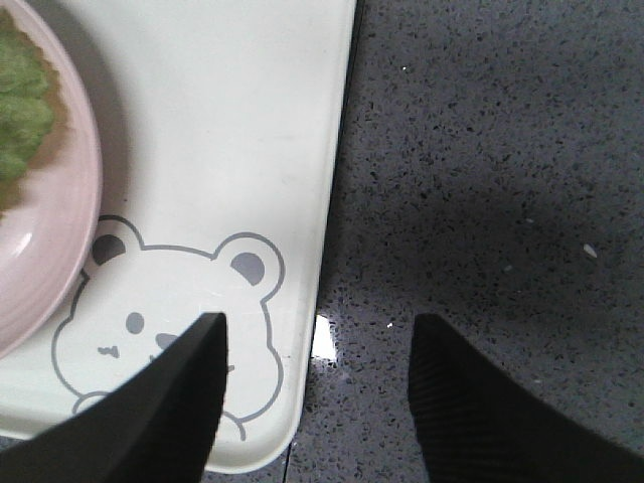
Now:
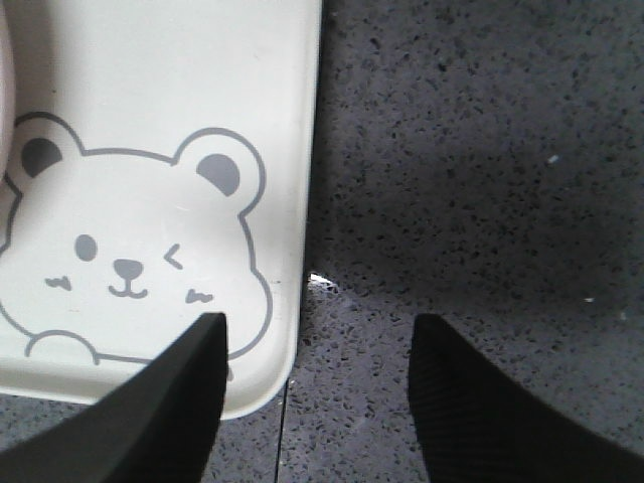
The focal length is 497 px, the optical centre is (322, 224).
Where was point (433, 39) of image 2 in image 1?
[417, 175]
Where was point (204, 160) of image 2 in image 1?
[237, 257]
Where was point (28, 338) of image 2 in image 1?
[77, 398]
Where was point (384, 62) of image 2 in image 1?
[380, 190]
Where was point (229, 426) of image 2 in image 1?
[239, 481]
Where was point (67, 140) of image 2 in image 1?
[131, 237]
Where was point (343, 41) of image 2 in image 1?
[350, 173]
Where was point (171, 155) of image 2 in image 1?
[212, 252]
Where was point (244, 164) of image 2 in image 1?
[268, 261]
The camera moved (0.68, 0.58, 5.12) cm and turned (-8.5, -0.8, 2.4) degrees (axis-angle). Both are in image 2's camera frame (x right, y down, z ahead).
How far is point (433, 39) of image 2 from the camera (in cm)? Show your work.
In image 1: (417, 175)
Lens distortion: small
Without the rotation = (417, 175) rotated by (8.5, 0.8, -2.4) degrees = (423, 94)
Shift in y = 94 - 39 = 55 px
Pixels from centre = 94 - 224 = -130 px
Depth = (focal length × move down - pixels from centre × move ahead) / shift = (497 × 0.58 - (-130) × 5.12) / 55 = (288.26 - (-665.6)) / 55 = 953.86 / 55 = 17.3 cm
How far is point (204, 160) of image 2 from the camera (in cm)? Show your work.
In image 1: (237, 257)
Lens distortion: small
Without the rotation = (237, 257) rotated by (8.5, 0.8, -2.4) degrees = (244, 187)
Shift in x = 244 - 204 = 40 px
Pixels from centre = 244 - 322 = -78 px
Depth = (focal length × move right - pixels from centre × move ahead) / shift = (497 × 0.68 - (-78) × 5.12) / 40 = (337.96 - (-399.36)) / 40 = 737.32 / 40 = 18.4 cm
